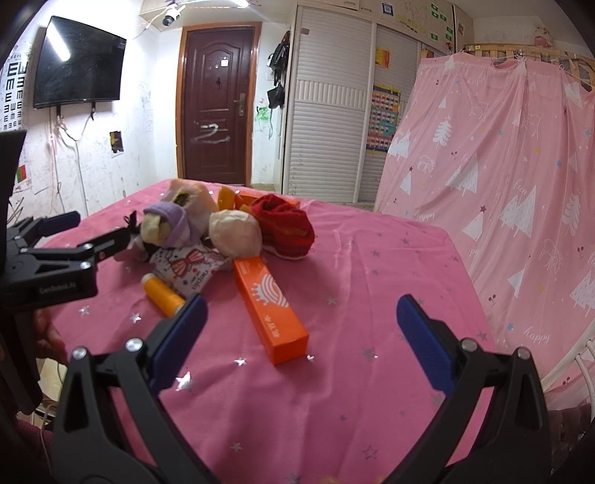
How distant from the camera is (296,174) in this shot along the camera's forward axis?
2.054 meters

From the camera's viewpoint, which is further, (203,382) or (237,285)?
(237,285)

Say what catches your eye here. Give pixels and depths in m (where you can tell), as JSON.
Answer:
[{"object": "pink curtain", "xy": [501, 187]}, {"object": "orange box", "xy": [269, 305], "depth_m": 0.146}, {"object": "red sock", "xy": [286, 228], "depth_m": 0.194}, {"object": "orange thread spool", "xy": [161, 294]}]

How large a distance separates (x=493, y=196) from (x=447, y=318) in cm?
102.2

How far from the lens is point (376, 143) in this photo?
2043 mm

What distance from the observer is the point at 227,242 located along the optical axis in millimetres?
191

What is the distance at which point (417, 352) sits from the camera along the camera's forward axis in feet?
0.272

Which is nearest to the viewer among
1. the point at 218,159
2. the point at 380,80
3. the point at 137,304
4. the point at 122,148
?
the point at 137,304

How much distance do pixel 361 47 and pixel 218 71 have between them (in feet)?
4.987

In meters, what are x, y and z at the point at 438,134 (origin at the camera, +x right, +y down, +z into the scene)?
(0.821, -0.600, 1.099)

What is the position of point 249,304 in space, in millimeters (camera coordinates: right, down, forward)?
(-37, 50, 156)

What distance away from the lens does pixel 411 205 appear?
1.324 metres

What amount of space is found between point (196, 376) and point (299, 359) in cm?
6.7

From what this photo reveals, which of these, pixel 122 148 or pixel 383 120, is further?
pixel 383 120

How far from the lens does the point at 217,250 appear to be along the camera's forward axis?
0.200 m

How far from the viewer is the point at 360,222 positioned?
325 mm

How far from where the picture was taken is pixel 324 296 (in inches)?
7.49

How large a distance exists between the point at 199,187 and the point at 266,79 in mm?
2443
